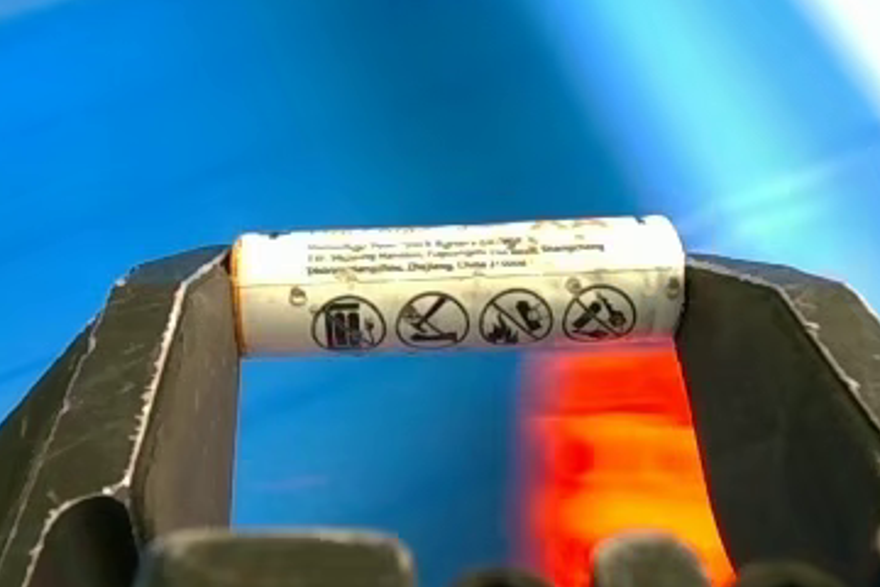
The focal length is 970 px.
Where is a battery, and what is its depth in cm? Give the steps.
Pixel: (455, 289)
Edges: (236, 296), (683, 278)
Apparent span = √((683 - 236)² + (296 - 278)²) = 447 px
True span ≈ 4.6 cm
Distance from the camera = focal length · true span / apparent span = 970 · 4.6 / 447 = 10.0 cm
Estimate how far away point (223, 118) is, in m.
0.220
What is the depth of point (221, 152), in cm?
21.7
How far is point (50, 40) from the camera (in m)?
0.227
